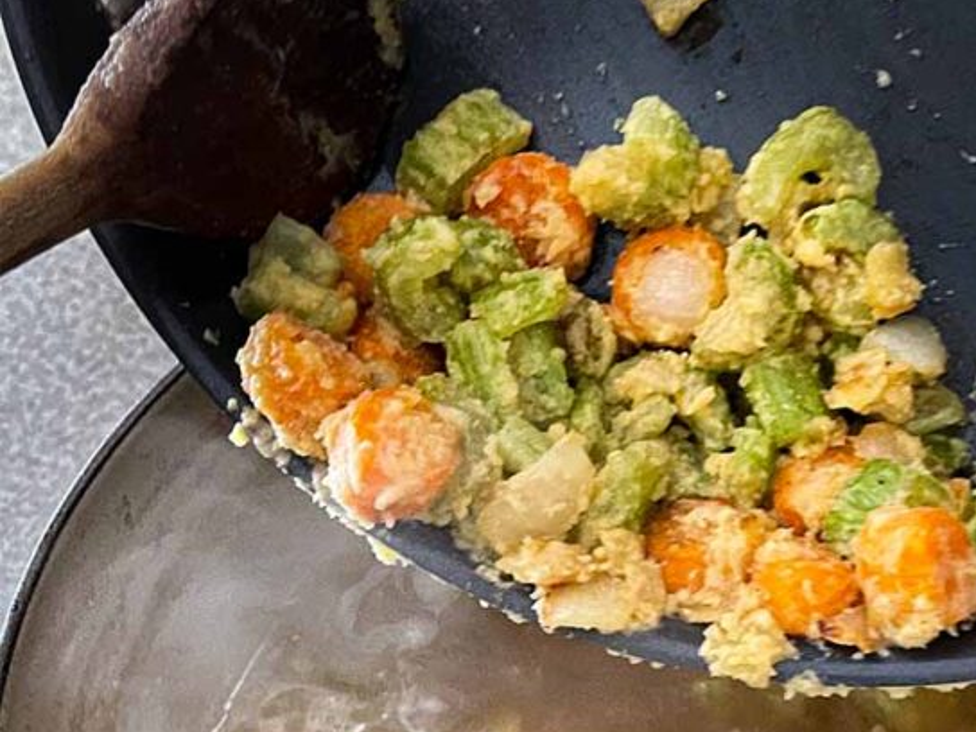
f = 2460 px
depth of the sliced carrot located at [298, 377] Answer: 381 millimetres
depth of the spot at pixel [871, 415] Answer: 401 millimetres
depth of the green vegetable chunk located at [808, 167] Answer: 394 millimetres
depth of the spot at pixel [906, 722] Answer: 462 millimetres
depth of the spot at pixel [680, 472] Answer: 402 millimetres
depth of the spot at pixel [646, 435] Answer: 401 millimetres
